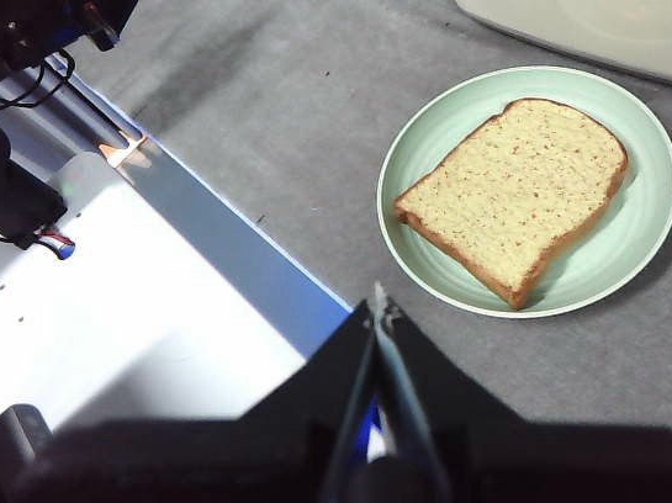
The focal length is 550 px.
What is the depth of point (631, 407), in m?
0.31
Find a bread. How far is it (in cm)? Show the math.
Pixel: (534, 176)
Endpoints: (454, 258), (581, 113)
Apparent size = sqrt((581 - 454)**2 + (258 - 113)**2) = 193 px
Real size ~ 13.8 cm
Depth = focal length * real size / apparent size = 550 * 13.8 / 193 = 39.3 cm
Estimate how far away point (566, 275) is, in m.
0.36
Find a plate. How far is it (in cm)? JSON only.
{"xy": [630, 232], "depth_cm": 35.5}
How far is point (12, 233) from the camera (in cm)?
49.7
